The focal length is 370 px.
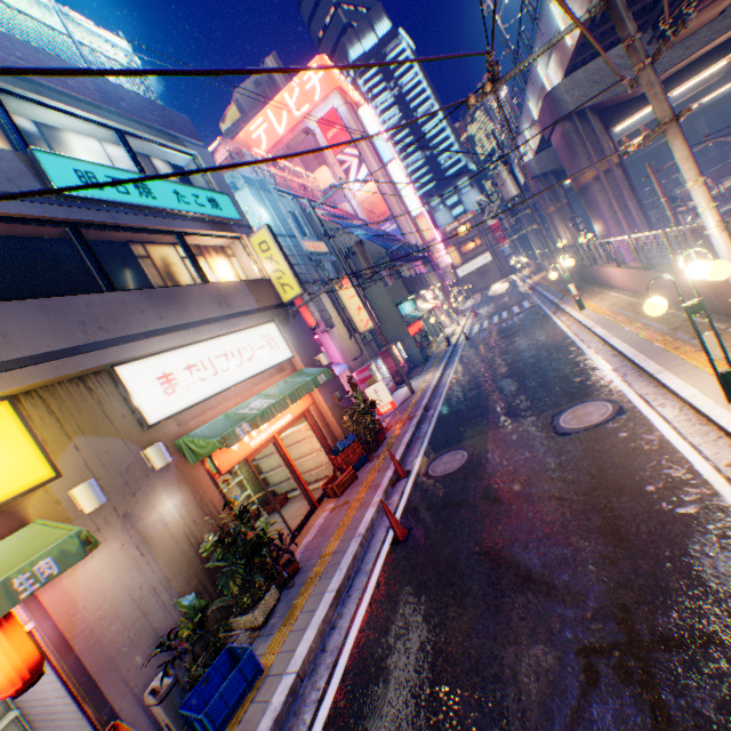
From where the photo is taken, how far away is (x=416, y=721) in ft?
12.6

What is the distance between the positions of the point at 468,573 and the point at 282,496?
7.88 metres

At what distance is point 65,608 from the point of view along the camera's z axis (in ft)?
16.4

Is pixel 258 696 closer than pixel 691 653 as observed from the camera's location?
No

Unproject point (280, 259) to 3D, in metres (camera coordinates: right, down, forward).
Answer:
(-2.83, -3.52, 12.16)

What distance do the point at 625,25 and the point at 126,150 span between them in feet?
38.0

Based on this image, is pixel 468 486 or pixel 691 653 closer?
pixel 691 653

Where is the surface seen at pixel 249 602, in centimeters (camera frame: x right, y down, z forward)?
(-217, 443, 683)

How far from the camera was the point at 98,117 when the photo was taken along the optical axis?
9000 millimetres

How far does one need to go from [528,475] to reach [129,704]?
23.3 feet

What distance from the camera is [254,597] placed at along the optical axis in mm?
6895

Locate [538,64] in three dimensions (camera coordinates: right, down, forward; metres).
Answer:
(8.80, -15.30, 18.58)

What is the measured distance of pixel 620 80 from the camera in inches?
240

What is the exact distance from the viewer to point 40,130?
8211 mm

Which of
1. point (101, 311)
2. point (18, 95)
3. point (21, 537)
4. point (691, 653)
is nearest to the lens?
point (691, 653)

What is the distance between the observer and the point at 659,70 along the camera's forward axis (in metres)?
15.7

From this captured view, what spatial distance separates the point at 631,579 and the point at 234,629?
21.3ft

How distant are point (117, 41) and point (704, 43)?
72.6 feet

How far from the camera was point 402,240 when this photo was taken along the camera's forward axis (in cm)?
3941

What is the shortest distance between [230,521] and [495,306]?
3099cm

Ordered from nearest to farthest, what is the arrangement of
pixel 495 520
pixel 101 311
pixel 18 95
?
pixel 495 520 → pixel 101 311 → pixel 18 95

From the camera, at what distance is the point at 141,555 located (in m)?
6.01
